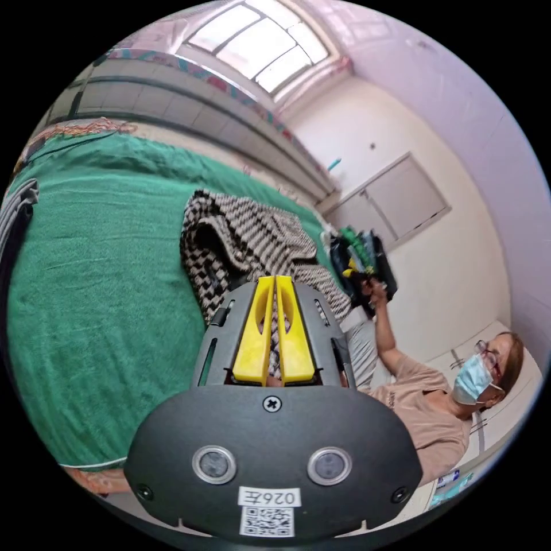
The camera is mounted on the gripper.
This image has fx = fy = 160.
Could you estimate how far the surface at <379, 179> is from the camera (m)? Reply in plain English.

I'd say 2.37 meters.

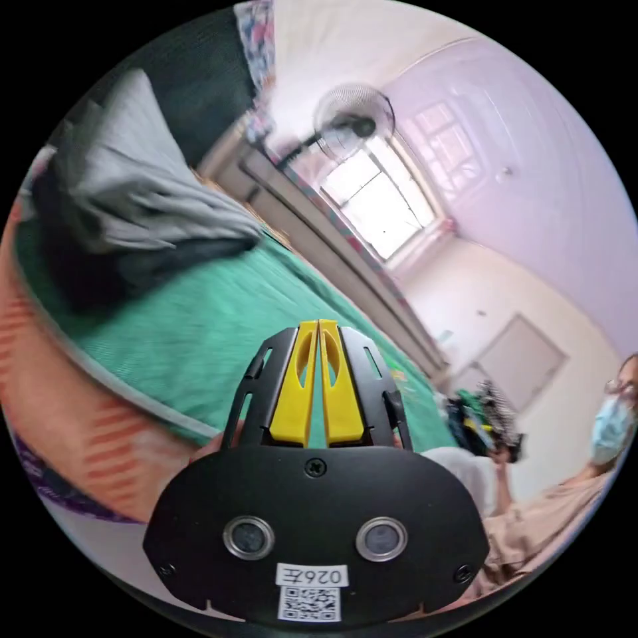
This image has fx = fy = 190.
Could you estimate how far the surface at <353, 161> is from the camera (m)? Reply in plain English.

I'd say 2.98 meters.

